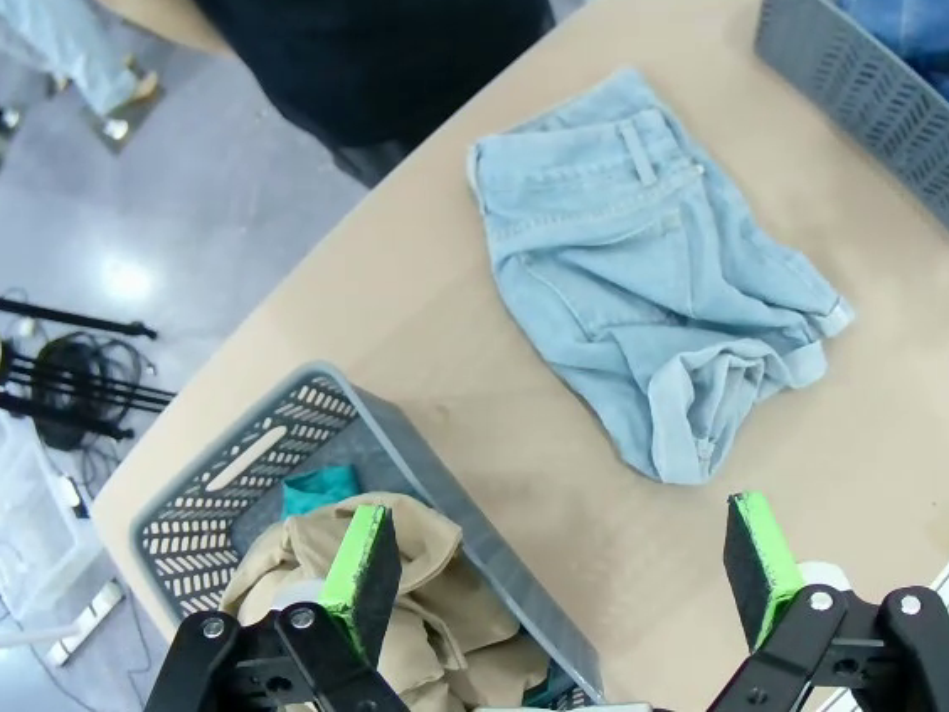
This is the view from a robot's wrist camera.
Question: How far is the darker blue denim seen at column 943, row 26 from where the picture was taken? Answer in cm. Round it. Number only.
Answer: 36

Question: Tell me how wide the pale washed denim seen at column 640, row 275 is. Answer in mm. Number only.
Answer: 276

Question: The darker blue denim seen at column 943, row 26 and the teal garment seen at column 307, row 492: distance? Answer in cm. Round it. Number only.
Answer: 63

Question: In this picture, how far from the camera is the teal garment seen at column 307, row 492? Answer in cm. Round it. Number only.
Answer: 46

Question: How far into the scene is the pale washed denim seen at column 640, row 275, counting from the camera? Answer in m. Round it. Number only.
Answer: 0.44

